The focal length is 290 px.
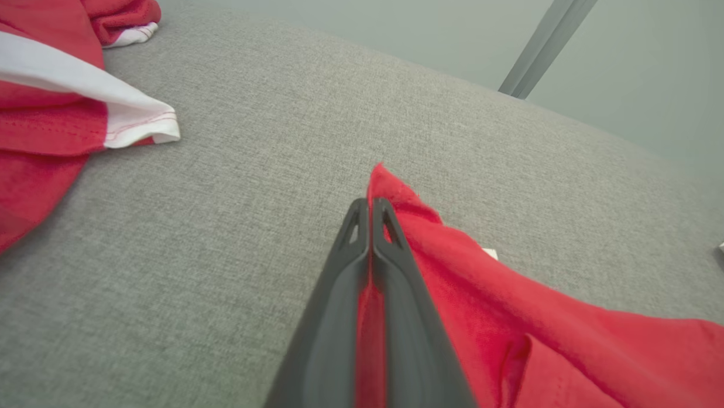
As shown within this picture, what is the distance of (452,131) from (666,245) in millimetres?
153

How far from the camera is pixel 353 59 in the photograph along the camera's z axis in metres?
0.226

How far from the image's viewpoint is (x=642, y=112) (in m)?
0.569

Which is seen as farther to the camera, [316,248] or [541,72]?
[541,72]

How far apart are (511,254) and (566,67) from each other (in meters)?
0.576

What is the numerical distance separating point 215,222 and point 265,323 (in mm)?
46

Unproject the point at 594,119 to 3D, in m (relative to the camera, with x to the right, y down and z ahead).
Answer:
(0.503, -0.181, 0.601)

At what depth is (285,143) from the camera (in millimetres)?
152

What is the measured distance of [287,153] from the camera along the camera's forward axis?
0.148m

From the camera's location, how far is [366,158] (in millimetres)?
159

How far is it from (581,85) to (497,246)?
0.607 metres

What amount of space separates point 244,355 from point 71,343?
52 millimetres

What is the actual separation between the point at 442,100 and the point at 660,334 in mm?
184

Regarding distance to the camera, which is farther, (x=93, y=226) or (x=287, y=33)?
(x=287, y=33)

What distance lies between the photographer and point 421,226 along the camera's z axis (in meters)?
0.137

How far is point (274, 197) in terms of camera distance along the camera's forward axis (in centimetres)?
13.0

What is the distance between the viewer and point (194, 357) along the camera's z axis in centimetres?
9.0

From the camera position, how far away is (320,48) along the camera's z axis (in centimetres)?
22.4

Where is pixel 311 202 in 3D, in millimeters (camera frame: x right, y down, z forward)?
(-23, -1, 134)

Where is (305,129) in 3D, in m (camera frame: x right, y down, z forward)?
(-0.032, -0.042, 0.162)

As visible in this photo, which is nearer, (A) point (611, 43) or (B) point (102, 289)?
(B) point (102, 289)

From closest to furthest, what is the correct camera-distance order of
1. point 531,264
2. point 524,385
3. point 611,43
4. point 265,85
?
point 524,385, point 531,264, point 265,85, point 611,43

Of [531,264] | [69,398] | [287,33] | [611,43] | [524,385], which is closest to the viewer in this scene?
[69,398]
